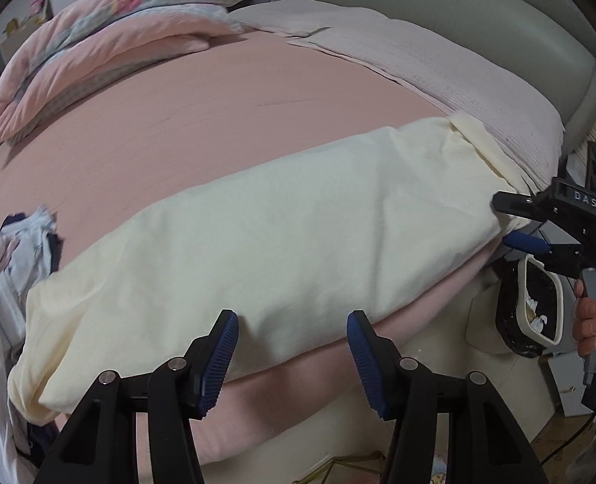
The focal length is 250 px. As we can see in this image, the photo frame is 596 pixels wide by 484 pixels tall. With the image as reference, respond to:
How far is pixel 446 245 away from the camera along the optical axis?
156 millimetres

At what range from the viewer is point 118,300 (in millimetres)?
128

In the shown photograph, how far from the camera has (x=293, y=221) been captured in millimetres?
152

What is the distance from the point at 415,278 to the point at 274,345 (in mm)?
100

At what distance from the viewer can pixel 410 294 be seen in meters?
0.15

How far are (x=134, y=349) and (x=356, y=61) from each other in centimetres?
67.3

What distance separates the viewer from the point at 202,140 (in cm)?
29.9

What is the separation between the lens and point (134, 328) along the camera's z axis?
11.9cm

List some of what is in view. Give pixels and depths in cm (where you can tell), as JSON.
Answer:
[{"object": "folded pink quilt", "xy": [91, 45]}, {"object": "pale cream garment", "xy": [270, 233], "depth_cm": 14.8}, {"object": "pink bed", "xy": [213, 106], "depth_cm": 34.7}]

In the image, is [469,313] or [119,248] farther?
[469,313]

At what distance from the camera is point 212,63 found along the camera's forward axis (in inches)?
18.29

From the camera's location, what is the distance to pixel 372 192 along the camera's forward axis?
16.8 centimetres

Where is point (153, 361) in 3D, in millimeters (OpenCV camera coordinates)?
(-84, 70, 113)

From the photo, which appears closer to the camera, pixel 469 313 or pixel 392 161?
pixel 392 161

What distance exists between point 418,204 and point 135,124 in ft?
1.49

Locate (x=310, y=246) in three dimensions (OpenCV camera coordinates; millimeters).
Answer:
(8, 2, 146)

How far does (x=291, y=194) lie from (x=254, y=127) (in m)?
0.21
